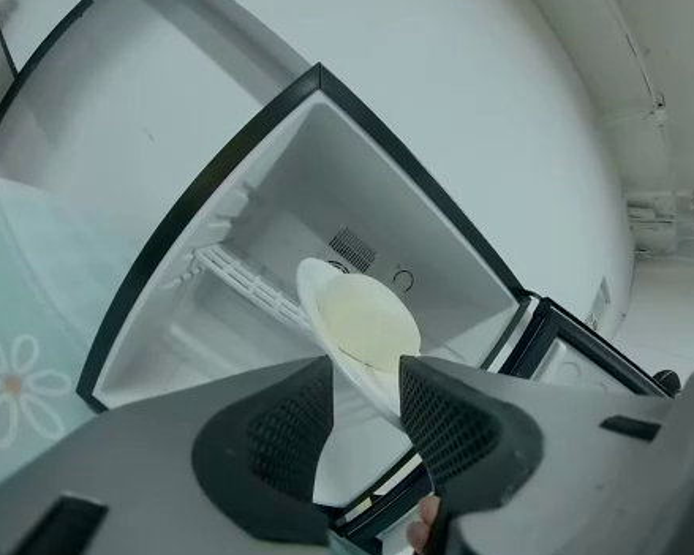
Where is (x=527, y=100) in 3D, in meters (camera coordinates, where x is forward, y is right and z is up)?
(0.741, 0.846, 0.814)

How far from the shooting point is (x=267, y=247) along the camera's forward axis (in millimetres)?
402

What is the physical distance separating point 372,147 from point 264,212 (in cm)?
24.2

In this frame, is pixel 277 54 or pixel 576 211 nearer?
pixel 277 54

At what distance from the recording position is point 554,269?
1.023 metres

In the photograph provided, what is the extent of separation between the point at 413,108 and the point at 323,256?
62.2cm

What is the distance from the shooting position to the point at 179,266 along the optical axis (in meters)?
0.218

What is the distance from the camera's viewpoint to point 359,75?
58.1 cm

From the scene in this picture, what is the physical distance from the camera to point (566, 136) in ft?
2.813

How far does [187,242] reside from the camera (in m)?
0.198

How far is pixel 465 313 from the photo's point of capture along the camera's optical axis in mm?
357

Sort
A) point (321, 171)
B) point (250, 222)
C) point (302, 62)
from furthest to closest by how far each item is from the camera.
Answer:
1. point (302, 62)
2. point (250, 222)
3. point (321, 171)

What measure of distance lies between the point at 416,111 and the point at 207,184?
0.752m

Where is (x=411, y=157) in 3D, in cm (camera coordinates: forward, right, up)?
(21.2, 6.4, 12.0)

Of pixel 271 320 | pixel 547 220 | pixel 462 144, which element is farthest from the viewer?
pixel 547 220

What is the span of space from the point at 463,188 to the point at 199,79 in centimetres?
102.9

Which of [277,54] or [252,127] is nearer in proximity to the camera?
[252,127]

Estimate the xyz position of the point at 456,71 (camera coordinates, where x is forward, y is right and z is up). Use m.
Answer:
(0.639, 0.403, 0.771)

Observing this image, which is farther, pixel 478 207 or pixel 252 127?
pixel 478 207

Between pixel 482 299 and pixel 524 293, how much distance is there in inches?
2.43

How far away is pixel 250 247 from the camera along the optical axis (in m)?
0.395

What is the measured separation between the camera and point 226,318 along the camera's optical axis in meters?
0.415

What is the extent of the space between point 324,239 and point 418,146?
20.69 inches
